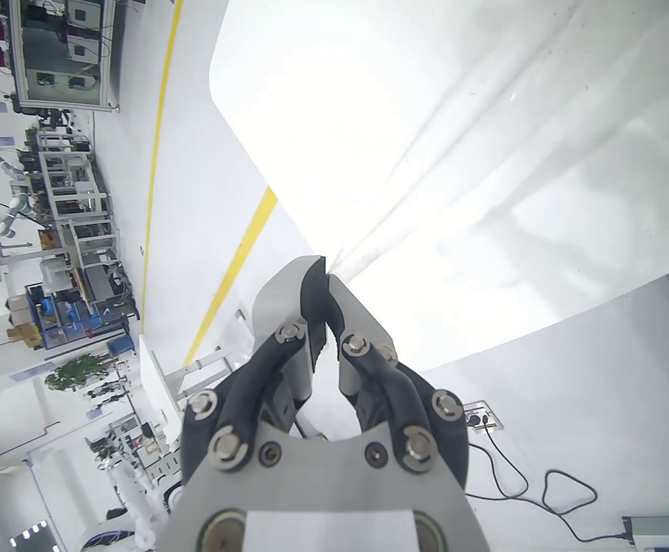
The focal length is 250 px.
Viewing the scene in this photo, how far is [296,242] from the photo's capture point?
4.212ft

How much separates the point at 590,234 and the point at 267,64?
412mm

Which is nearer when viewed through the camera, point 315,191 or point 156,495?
point 315,191

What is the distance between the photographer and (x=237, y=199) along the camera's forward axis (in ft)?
5.029

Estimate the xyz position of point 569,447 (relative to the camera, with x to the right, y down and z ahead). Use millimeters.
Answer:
(767, 530, 705)

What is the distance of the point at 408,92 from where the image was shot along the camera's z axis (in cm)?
23.0

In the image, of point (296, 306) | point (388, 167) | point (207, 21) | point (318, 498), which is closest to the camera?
point (318, 498)

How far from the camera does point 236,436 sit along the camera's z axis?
6.0cm

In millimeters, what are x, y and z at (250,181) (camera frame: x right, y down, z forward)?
(-423, -547, 1402)

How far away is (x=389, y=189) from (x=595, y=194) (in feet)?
0.548

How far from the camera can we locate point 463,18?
0.186m

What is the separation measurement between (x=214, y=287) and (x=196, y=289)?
1.324 feet

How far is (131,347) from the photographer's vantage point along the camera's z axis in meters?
5.147

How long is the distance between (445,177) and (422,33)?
0.423 feet

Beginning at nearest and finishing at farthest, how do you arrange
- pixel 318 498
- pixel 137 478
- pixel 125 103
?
1. pixel 318 498
2. pixel 137 478
3. pixel 125 103

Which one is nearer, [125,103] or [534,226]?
[534,226]

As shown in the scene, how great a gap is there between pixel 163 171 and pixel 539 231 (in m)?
2.688

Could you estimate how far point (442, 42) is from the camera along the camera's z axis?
7.90 inches

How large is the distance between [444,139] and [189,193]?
2130mm

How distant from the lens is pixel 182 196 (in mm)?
2018

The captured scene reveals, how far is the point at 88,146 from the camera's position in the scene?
12.469 feet

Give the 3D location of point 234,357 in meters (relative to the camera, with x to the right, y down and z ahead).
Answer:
(-0.768, 0.670, 2.117)

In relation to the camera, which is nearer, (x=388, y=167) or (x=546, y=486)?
(x=388, y=167)
